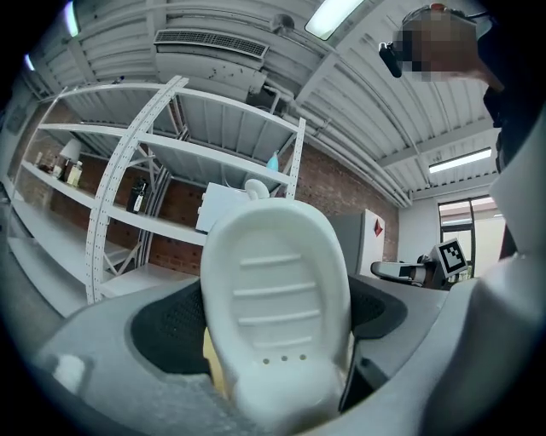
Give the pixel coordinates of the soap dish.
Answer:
(277,307)

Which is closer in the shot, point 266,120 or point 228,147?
point 266,120

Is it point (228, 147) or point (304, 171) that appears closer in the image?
point (228, 147)

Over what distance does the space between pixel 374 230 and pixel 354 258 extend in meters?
0.360

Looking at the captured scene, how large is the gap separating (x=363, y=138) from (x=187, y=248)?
8.998ft

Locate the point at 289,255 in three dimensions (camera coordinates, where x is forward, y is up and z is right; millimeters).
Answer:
(83, -28, 10)

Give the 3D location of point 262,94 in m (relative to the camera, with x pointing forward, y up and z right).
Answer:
(1.127, 1.320, -0.128)

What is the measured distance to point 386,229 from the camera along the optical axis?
236.0 centimetres

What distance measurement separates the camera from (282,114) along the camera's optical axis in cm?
127.2

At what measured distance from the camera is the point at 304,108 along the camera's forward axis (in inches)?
57.14

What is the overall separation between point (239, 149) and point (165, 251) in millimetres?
1175

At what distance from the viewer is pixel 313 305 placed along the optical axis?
0.074m

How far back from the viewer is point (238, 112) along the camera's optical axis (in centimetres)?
71.1

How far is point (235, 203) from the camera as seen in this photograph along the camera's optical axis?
2.005 ft

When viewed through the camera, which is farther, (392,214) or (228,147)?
(392,214)

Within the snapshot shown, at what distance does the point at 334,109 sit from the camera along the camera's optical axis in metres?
1.342

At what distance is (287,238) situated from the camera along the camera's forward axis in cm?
8.4

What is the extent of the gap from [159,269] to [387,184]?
3.566 meters
